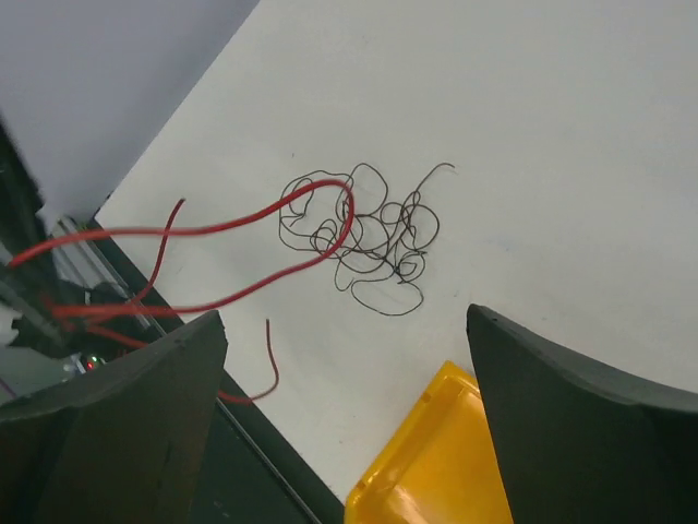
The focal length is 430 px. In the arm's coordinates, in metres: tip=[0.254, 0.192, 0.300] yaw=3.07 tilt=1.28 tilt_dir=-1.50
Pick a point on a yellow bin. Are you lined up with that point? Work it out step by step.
Yellow bin: at (434, 475)
Going straight down, the gripper lands at: (464, 378)
Offset right in the image ≈ -0.049 m
Offset up in the image ≈ -0.078 m
Image right, in the arm's axes = (cos(yaw), sin(yaw)) = (cos(3.07), sin(3.07)) = (-0.997, 0.072)
Image up, in the arm's axes = (-sin(yaw), cos(yaw)) = (-0.072, -0.997)
Move = offset right * image right + offset up * image up = -0.049 * (-0.997, 0.072) + (-0.078) * (-0.072, -0.997) = (0.054, 0.074) m
New position = tip + move = (0.254, 0.192) + (0.054, 0.074) = (0.308, 0.266) m
Distance to move = sqrt(0.054^2 + 0.074^2) = 0.092 m
Lined up (within 0.02 m)? 0.092 >= 0.02, so no
